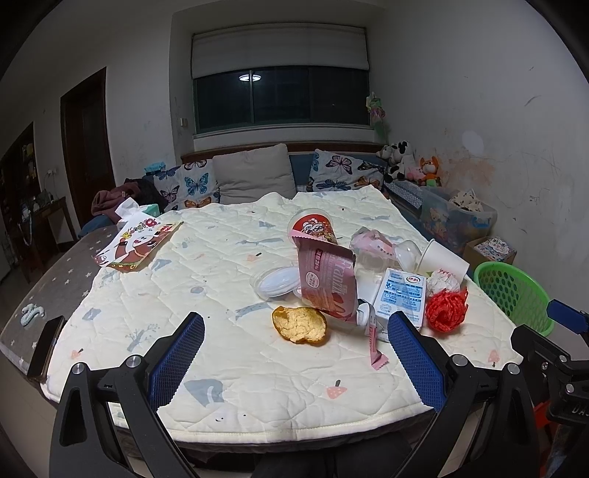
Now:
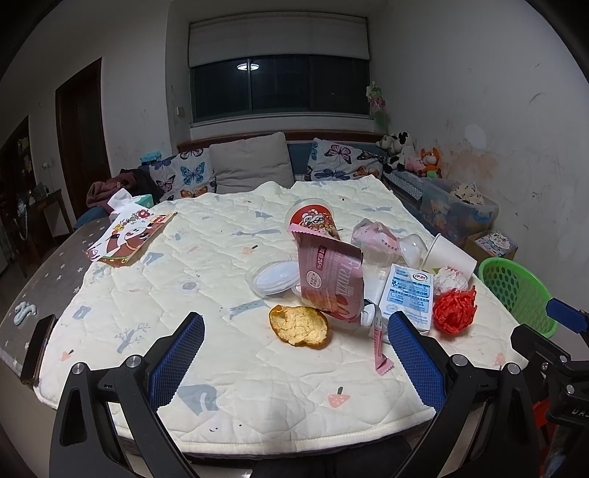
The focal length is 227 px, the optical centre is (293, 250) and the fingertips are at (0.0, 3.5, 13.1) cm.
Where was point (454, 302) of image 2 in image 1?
[444, 302]
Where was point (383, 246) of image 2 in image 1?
[379, 252]
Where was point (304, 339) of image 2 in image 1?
[304, 337]
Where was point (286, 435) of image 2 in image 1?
[288, 424]
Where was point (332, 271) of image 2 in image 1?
[328, 271]
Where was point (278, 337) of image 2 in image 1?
[280, 335]
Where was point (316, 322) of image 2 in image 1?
[316, 322]
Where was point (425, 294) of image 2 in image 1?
[417, 295]
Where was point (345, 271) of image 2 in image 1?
[339, 271]
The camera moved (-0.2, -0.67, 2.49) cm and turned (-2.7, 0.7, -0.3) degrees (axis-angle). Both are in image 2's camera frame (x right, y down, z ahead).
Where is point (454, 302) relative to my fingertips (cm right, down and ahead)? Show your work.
Same point in image 1: (444, 302)
Lens distortion: too large to triangulate
Estimated depth ≈ 20.8 cm
Right of the camera ≈ 18.5 cm
Down from the camera ≈ 6.0 cm
Offset = (right, down, depth) − fingertips = (18.5, 6.0, 20.8) − (0.0, 3.5, 13.1) = (18.5, 2.5, 7.7) cm
If I closed now, would that point be between the fingertips? no
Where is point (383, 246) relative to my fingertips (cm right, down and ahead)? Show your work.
Same point in image 1: (379, 252)
Lens distortion: small
With the camera's turn undone = (379, 252) rotated by (2.7, -0.7, 0.3) degrees = (376, 242)
Parallax in x = 376 − 383 = -7 px, too small to triangulate
Estimated depth ≈ 33.0 cm
Right of the camera ≈ 13.9 cm
Down from the camera ≈ -0.6 cm
Offset = (right, down, depth) − fingertips = (13.9, -0.6, 33.0) − (0.0, 3.5, 13.1) = (13.9, -4.1, 19.9) cm
If I closed now, would that point be between the fingertips? no
